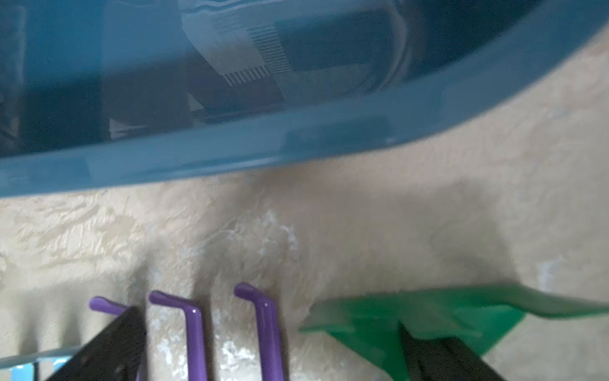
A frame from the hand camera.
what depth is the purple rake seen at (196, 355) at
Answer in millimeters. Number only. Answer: 116
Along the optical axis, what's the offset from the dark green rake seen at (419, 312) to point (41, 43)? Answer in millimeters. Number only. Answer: 35
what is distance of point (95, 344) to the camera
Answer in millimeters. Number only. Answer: 73
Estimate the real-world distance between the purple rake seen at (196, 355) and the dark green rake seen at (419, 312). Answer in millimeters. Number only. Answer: 89
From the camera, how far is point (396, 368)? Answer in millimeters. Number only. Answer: 105
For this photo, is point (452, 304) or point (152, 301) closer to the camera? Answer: point (452, 304)
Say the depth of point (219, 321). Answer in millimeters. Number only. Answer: 118
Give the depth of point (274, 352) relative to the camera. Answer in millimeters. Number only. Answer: 113
